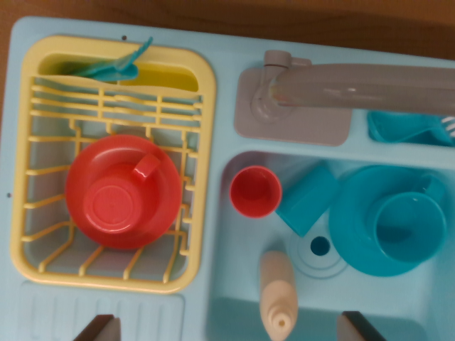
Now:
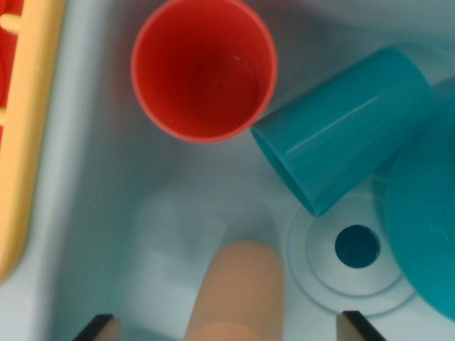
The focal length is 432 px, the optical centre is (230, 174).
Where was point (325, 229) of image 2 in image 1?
[305, 240]
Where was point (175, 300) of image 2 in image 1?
[241, 281]
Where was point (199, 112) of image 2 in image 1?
[244, 196]
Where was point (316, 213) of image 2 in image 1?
[301, 236]
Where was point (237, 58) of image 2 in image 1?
[259, 172]
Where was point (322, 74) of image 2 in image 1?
[295, 174]
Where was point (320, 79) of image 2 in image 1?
[295, 176]
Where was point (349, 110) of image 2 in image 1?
[309, 193]
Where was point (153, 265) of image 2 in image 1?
[229, 266]
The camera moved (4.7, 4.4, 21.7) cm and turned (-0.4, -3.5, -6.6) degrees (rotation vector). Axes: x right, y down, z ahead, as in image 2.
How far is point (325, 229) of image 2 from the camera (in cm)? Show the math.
Match in image 1: (305, 240)
Lens distortion: small
Without the rotation = (305, 240) rotated by (0.4, 3.5, 6.6) degrees = (324, 247)
Parallax in y = 247 - 229 = 18 px
Pixels from centre = 247 - 174 = 73 px
Depth = (focal length × move down - pixels from centre × move ahead) / parallax = (432 × 4.4 - 73 × 21.7) / 18 = (1900.8 - 1584.1) / 18 = 316.7 / 18 = 17.6 cm
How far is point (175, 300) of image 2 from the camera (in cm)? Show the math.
Match in image 1: (241, 281)
Lens distortion: small
Without the rotation = (241, 281) rotated by (0.4, 3.5, 6.6) degrees = (255, 280)
Parallax in x = 255 - 175 = 80 px
Pixels from centre = 255 - 230 = 25 px
Depth = (focal length × move right - pixels from centre × move ahead) / parallax = (432 × 4.7 - 25 × 21.7) / 80 = (2030.4 - 542.5) / 80 = 1487.9 / 80 = 18.6 cm
